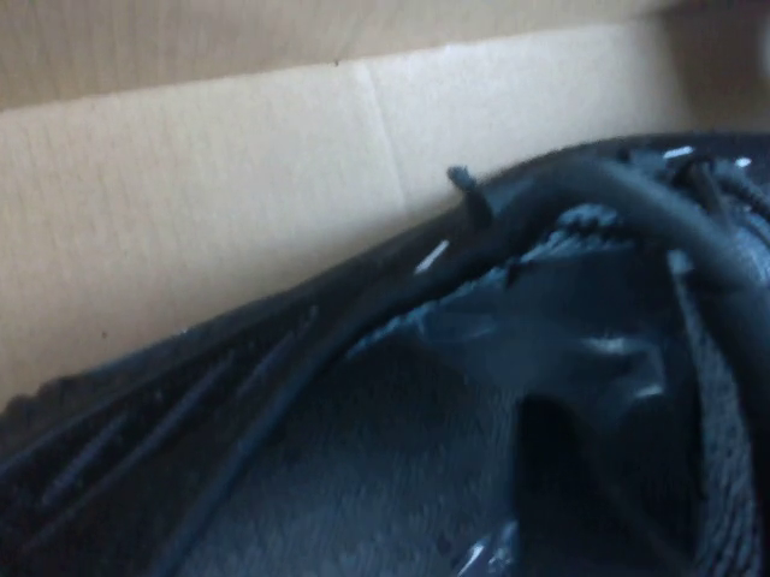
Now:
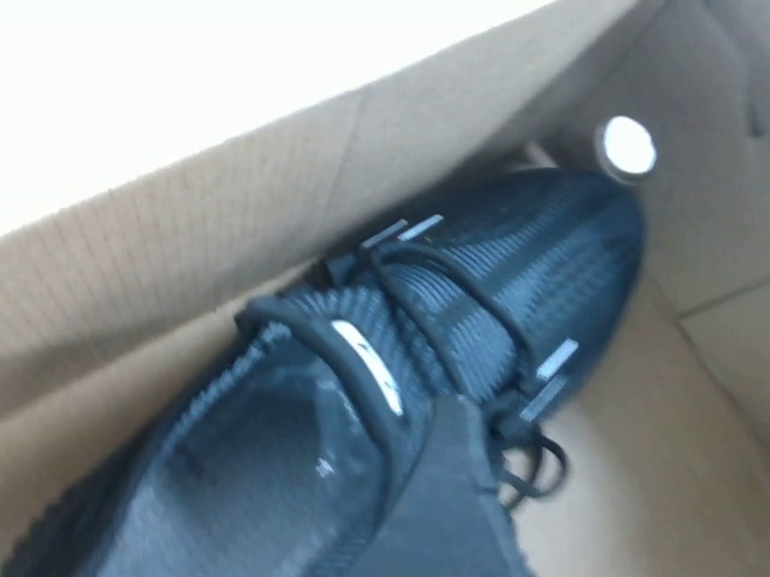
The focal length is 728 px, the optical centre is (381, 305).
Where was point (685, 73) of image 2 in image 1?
out of view
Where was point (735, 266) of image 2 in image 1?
out of view
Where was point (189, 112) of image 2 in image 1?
out of view
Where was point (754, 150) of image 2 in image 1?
out of view
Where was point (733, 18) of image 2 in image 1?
out of view
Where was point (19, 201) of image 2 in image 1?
out of view
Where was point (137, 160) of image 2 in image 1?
out of view
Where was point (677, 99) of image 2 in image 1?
out of view
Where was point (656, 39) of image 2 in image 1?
out of view
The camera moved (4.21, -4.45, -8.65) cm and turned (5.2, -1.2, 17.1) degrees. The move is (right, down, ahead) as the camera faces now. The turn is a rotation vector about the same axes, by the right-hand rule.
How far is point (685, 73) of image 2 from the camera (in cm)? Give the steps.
Match in image 1: out of view, so can't triangulate
Depth ≈ 24.4 cm
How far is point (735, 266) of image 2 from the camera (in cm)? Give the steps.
Match in image 1: out of view, so can't triangulate
Depth ≈ 26.9 cm
